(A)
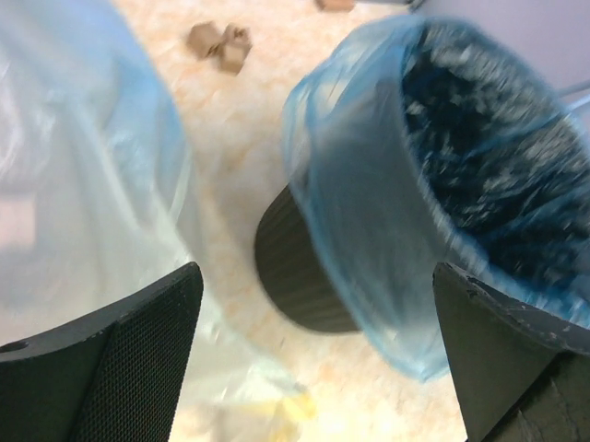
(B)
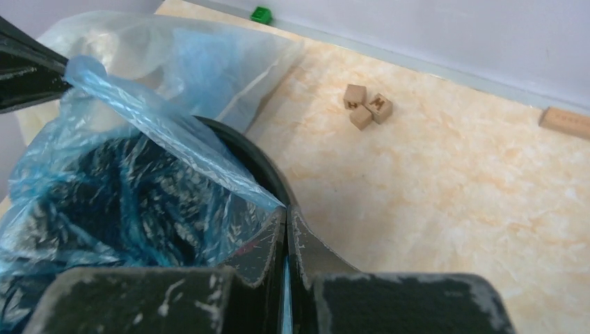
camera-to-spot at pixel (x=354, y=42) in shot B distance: 55.6 cm
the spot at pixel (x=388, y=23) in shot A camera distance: 28.4 cm
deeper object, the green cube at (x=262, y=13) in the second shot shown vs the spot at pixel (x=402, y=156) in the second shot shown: the green cube at (x=262, y=13) in the second shot shown
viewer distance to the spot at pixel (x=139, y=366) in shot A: 9.9 cm
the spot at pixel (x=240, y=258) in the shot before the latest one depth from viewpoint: 44.8 cm
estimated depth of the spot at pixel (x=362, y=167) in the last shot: 46.5 cm
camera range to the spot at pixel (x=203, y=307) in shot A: 28.9 cm
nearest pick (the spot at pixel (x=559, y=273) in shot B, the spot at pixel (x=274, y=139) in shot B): the spot at pixel (x=559, y=273) in shot B
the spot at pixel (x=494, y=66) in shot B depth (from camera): 44.7 cm
